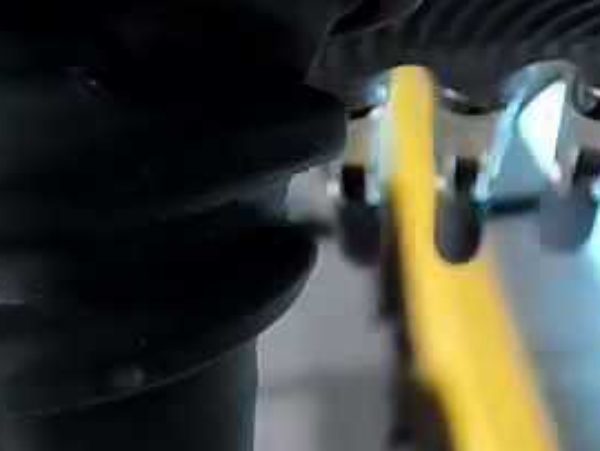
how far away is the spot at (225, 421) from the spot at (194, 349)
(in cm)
Estimated: 2.5 cm.

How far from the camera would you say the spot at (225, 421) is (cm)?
Maybe 8.5 cm.

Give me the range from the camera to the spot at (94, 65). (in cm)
It's 5.3 cm away.

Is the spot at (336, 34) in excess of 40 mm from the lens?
yes

